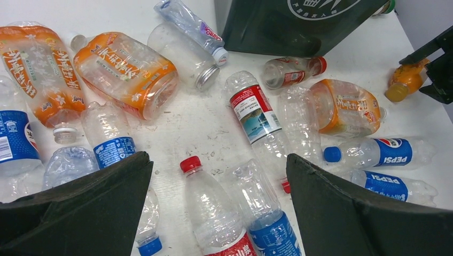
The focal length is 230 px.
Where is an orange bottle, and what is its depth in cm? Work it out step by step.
Location: (408, 78)
Edges: (397, 68), (418, 89)
Apparent span = √((418 - 397)² + (89 - 68)²) = 30 px
Physical span ≈ 6.7 cm
Distance from the camera = focal length × physical span / apparent span = 230 × 6.7 / 30 = 51.4 cm
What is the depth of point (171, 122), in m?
0.42
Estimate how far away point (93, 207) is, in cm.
8.6
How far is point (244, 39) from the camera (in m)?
0.46
